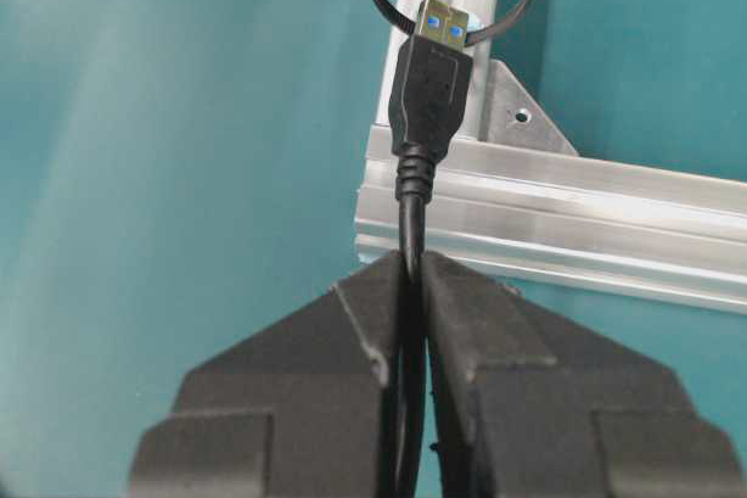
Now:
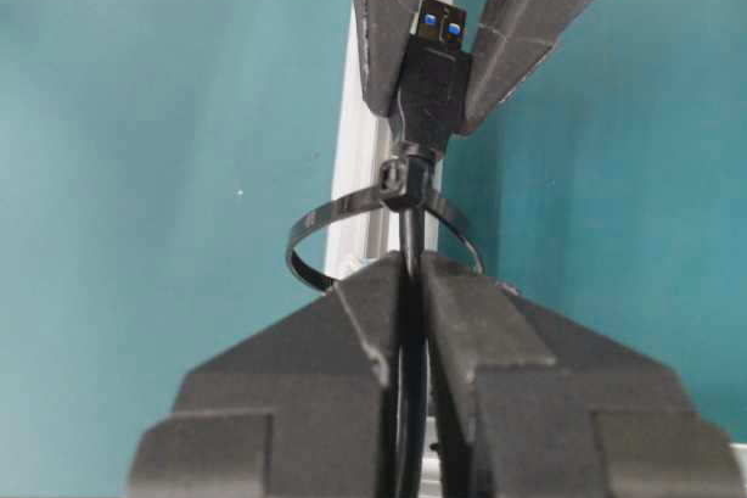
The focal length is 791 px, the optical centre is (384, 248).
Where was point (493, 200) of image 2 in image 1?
[546, 1]
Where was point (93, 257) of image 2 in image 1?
[191, 26]
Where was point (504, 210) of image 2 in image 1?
[555, 9]
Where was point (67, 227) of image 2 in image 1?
[170, 1]
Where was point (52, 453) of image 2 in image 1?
[150, 178]
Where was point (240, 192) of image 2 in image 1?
out of view
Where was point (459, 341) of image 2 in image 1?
on the gripper
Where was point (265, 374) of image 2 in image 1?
on the gripper
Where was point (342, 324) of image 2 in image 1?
on the gripper
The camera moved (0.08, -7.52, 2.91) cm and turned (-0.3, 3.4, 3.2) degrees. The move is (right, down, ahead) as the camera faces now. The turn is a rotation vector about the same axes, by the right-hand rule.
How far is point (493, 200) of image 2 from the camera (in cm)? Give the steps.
Match in image 1: (546, 1)
Lens distortion: small
Corrected for the turn = (546, 1) rotated by (0.3, -3.4, -3.2) degrees = (484, -8)
Shift in y = -8 - 200 = -208 px
Pixels from centre = -8 - 248 = -256 px
Depth = (focal length * move down - pixels from centre * move ahead) / shift = (791 * (-7.52) - (-256) * 2.91) / (-208) = (-5948.32 - (-744.96)) / (-208) = -5203.36 / (-208) = 25.0 cm
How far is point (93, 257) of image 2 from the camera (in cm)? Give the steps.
Match in image 1: (191, 26)
Lens distortion: small
Corrected for the turn = (191, 26) rotated by (0.3, -3.4, -3.2) degrees = (128, 30)
Shift in y = 30 - 257 = -227 px
Pixels from centre = 30 - 248 = -218 px
Depth = (focal length * move down - pixels from centre * move ahead) / shift = (791 * (-7.52) - (-218) * 2.91) / (-227) = (-5948.32 - (-634.38)) / (-227) = -5313.94 / (-227) = 23.4 cm
